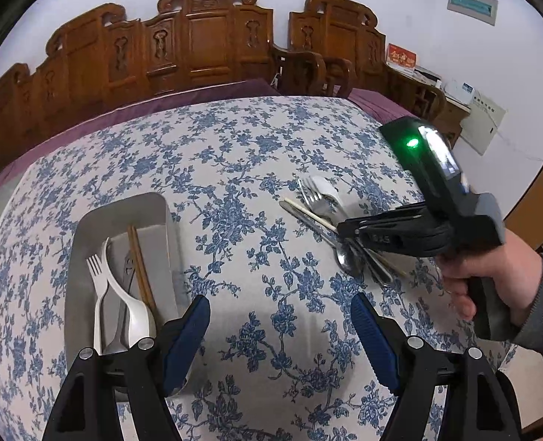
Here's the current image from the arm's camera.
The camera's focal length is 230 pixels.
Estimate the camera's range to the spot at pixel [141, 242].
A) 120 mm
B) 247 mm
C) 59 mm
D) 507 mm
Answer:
B)
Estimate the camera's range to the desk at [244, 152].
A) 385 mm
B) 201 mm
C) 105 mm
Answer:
A)
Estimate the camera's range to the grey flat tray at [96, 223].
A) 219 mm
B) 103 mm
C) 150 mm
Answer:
A)
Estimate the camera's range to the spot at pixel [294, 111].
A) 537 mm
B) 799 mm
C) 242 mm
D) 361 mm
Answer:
A)
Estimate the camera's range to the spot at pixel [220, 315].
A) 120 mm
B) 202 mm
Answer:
B)
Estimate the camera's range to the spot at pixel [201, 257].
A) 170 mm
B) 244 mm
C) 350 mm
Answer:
B)
